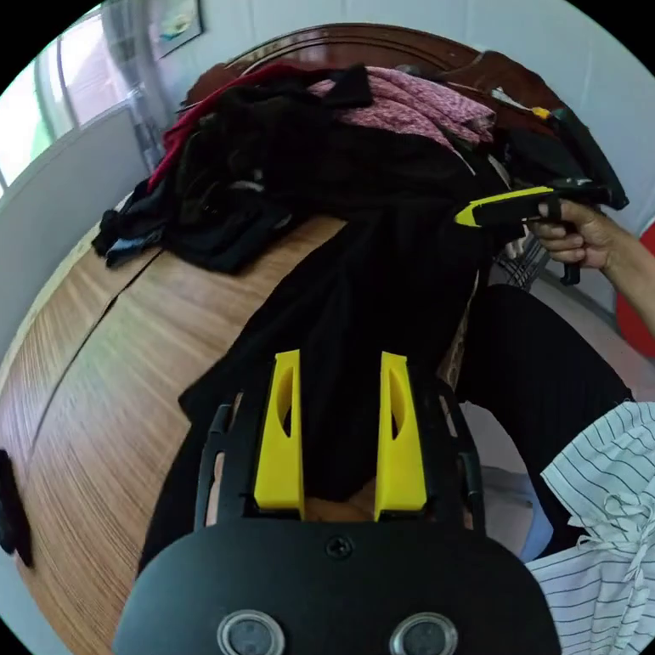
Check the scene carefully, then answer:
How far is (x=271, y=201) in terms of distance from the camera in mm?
350

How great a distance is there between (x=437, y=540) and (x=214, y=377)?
19.7 centimetres

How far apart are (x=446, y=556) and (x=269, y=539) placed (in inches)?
1.65

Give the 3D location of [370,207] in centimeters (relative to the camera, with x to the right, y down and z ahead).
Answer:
(5.7, -16.7, 31.1)

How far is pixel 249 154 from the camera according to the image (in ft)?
1.113

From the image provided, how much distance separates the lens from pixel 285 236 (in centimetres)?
30.8

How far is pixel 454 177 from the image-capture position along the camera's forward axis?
0.269 metres

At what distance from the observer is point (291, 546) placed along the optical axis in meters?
0.039

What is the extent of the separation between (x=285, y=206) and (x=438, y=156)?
9.28 inches

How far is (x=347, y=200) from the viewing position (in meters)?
0.324

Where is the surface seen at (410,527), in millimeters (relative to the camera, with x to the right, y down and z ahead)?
(20, 47, 42)

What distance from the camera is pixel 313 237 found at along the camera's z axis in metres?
0.295

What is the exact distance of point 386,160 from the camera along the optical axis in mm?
315

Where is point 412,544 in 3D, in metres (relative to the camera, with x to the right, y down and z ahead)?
(0.019, 0.049, 0.038)

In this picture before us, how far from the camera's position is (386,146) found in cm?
30.1

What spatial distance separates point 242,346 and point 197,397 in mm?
59
